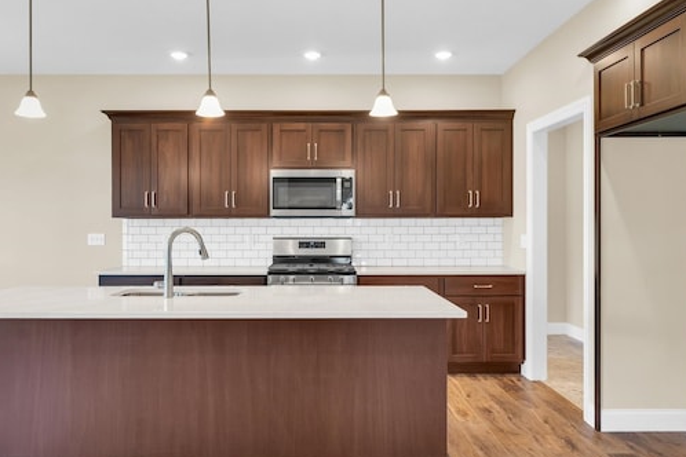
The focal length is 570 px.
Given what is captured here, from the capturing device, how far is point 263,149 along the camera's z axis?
5.03 m

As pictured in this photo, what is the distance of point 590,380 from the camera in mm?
3745

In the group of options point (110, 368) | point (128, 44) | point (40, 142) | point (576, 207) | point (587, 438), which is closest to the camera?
point (110, 368)

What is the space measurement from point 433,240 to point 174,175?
2460mm

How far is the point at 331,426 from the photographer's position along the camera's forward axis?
2.81 metres

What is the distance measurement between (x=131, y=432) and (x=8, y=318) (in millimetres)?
802

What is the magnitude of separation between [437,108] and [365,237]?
1.40m

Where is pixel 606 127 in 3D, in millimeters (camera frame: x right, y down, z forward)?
(1520, -587, 3405)

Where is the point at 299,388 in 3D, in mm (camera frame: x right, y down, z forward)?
(-214, 783, 2796)

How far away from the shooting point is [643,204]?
11.7ft

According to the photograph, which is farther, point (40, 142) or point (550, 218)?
point (550, 218)

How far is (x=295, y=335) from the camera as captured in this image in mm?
2798

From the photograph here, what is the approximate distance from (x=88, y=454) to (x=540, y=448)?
2434mm

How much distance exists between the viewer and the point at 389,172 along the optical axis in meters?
5.11

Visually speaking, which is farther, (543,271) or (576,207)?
(576,207)

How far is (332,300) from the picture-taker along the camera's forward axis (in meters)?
2.78

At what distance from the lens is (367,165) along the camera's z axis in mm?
5095

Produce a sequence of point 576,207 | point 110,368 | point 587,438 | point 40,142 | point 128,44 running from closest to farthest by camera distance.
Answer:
point 110,368 < point 587,438 < point 128,44 < point 40,142 < point 576,207

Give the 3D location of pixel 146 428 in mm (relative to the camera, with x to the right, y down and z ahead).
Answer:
(-962, 982, 2759)

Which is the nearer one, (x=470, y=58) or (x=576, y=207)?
(x=470, y=58)

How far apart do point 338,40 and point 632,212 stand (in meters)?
2.40

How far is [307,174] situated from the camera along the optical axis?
504 cm

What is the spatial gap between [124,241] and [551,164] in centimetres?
467
